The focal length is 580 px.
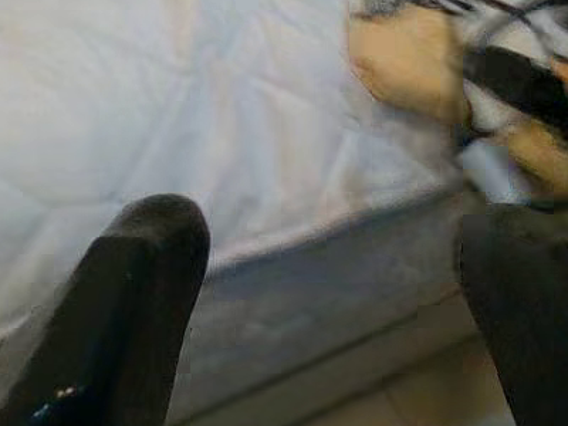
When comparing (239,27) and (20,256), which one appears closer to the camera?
(20,256)

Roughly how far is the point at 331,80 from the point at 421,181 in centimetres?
8.8

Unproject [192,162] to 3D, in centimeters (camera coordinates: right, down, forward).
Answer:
(-5.2, -2.9, 32.9)

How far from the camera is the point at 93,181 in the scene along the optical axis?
30.8cm

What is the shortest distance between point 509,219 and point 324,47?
0.300 metres

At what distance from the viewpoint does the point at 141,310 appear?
69 millimetres

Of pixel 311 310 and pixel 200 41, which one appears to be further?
pixel 311 310

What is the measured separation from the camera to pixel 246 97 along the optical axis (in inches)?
13.69

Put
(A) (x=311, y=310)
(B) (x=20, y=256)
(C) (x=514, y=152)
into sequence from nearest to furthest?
(B) (x=20, y=256) → (C) (x=514, y=152) → (A) (x=311, y=310)

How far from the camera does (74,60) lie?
1.066 feet

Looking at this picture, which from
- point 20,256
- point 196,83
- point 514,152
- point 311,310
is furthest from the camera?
point 311,310

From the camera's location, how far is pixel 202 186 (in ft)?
1.080

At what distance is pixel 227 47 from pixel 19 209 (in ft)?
0.507

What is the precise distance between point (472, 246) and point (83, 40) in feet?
0.975

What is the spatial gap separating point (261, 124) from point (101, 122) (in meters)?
0.092

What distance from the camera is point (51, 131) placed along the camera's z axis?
30.4 centimetres

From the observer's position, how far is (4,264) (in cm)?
29.2

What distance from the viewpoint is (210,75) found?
34.6 cm

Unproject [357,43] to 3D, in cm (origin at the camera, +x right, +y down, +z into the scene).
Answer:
(4.7, -10.9, 36.6)

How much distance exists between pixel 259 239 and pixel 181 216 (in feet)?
0.814

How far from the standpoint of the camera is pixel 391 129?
37.1cm

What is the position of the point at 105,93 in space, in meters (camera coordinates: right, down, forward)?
(-0.100, -0.067, 0.322)

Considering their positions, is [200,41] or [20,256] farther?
[200,41]
